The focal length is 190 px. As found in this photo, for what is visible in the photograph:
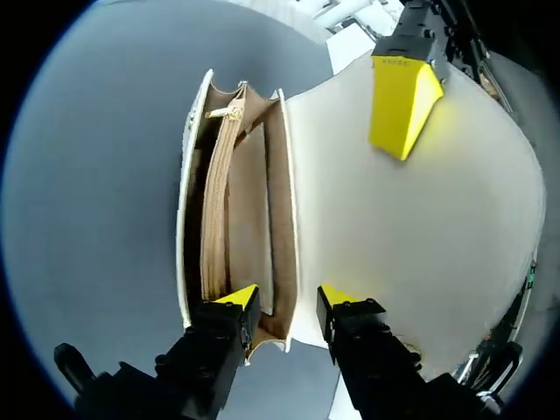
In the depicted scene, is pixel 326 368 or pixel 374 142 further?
pixel 326 368

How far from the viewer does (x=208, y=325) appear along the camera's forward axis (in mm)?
67

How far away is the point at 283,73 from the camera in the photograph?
0.290m

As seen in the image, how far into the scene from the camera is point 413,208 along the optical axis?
62 millimetres

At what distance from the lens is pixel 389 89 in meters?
0.052

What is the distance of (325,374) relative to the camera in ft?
1.044

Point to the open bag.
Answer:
(237, 201)

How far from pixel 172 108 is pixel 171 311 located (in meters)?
0.246

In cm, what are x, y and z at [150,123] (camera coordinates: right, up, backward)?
(-16.6, 11.1, -15.2)

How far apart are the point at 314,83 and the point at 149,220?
42.3 cm

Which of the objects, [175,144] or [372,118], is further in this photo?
[175,144]

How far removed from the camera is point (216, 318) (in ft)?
0.235

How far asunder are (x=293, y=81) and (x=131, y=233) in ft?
1.237

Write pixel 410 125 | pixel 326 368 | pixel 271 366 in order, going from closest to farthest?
1. pixel 410 125
2. pixel 271 366
3. pixel 326 368

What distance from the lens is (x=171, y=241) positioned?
172 mm

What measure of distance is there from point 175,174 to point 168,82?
0.457 ft

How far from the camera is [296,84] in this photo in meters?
0.308

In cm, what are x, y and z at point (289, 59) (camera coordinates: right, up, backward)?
(-0.2, 35.5, -30.3)

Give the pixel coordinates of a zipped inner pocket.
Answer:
[217,211]
